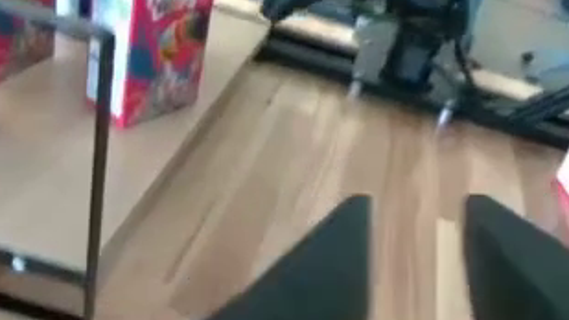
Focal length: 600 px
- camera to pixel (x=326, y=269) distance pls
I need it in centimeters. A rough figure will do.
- approx. 7cm
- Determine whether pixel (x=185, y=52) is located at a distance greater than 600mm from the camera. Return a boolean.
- false
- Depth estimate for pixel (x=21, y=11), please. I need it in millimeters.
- approx. 259mm
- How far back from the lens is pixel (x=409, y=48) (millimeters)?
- approx. 650mm
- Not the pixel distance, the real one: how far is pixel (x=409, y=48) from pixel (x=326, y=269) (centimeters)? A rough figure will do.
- approx. 61cm
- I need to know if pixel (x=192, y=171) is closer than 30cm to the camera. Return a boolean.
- false
